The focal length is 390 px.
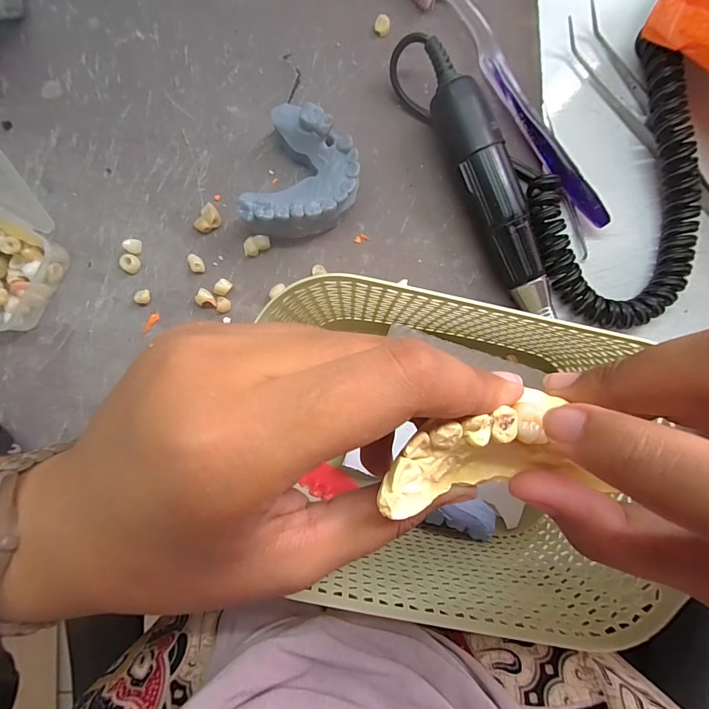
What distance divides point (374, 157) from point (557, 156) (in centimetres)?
9.8

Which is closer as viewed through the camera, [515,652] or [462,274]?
[515,652]

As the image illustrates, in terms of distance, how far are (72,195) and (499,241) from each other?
0.773 ft

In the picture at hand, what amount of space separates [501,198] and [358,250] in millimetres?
78

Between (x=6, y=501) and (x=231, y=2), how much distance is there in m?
0.26

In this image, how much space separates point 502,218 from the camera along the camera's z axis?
0.641 ft

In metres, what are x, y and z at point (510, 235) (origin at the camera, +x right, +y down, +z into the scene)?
(0.079, -0.060, 0.197)

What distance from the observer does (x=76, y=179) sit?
0.22 metres

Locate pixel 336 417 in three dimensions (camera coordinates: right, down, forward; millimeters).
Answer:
(-3, 12, 73)

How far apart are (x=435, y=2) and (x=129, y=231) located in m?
0.21

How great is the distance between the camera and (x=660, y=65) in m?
0.20

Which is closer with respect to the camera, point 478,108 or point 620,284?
point 478,108

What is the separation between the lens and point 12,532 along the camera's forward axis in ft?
0.33

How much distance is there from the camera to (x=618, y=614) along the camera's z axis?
0.15 metres

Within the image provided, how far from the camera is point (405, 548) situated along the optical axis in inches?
7.17

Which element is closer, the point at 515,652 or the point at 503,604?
the point at 503,604

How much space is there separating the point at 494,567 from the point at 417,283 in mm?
148

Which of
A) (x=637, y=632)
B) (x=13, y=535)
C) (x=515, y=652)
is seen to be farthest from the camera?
(x=515, y=652)

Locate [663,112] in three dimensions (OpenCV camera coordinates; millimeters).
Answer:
(161, -126, 203)

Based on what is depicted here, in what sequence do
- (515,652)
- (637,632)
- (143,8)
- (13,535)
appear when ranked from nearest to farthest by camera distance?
(13,535)
(637,632)
(515,652)
(143,8)

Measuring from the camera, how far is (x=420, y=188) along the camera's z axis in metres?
0.22

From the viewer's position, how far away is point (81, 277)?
0.709ft

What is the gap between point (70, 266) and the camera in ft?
0.71
